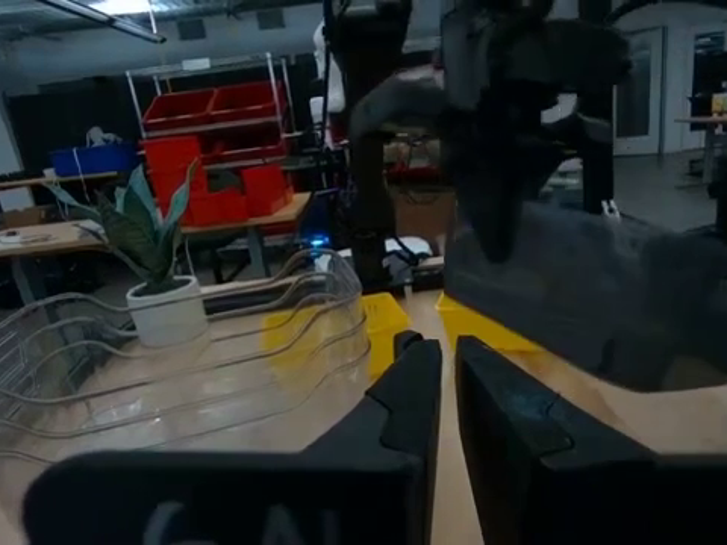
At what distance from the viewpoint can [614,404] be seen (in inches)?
15.96

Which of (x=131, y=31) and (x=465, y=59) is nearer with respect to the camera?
(x=465, y=59)

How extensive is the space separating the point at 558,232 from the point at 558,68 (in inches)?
3.62

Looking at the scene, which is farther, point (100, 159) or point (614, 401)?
point (100, 159)

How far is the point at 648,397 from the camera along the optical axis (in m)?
0.406

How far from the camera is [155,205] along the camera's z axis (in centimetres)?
74.5

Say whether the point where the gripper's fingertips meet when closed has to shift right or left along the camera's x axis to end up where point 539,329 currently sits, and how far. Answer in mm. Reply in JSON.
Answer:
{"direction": "right", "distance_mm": 87}

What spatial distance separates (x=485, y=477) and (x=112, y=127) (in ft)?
17.030

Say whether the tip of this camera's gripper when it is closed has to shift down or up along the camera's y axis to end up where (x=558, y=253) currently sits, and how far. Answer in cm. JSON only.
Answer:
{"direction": "up", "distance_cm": 3.1}

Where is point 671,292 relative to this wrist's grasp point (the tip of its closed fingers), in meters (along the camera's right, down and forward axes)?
(0.138, -0.010, 0.129)

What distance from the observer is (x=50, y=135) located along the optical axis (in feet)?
15.062

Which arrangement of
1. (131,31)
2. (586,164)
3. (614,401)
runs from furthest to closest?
(131,31) → (586,164) → (614,401)

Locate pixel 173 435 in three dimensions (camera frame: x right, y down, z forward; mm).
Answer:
(-176, 152, 474)

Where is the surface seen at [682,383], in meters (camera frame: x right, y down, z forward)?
(0.170, 0.059, 0.244)

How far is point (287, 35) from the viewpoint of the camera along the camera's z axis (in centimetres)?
446.2

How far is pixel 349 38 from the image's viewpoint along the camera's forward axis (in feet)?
1.783

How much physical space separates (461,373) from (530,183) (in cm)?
24.0

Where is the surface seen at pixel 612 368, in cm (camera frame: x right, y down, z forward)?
(13.6, 5.2, 25.4)

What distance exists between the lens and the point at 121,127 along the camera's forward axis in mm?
4578

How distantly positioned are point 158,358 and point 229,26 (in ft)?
14.861

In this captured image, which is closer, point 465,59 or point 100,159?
point 465,59

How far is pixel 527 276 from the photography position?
0.296 metres

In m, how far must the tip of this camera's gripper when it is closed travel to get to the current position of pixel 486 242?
0.219

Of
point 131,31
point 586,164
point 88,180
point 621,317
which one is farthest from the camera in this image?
point 131,31

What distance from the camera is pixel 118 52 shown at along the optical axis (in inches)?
177.86

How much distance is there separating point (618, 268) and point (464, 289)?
110 mm

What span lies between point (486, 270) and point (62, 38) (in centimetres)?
536.5
